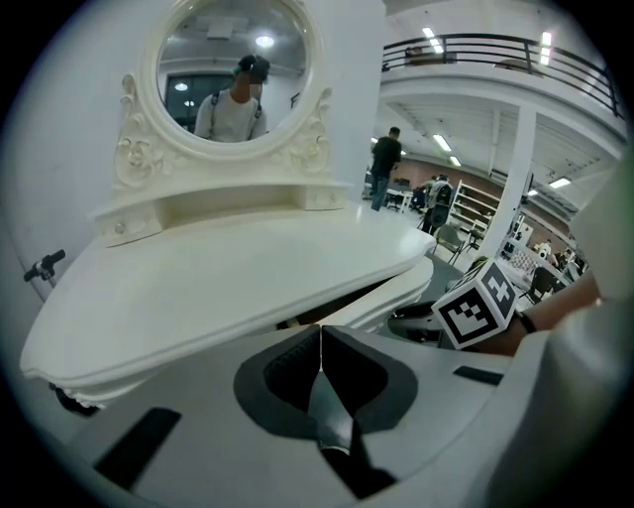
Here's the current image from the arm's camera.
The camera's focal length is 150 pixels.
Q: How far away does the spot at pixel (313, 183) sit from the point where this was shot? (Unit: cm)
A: 40
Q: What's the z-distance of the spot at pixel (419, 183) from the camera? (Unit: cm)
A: 445
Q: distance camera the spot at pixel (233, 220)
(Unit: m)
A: 0.33
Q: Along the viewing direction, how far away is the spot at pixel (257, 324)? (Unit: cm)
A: 14
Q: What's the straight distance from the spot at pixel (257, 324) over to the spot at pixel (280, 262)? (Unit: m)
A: 0.10
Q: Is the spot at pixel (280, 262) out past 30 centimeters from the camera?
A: No
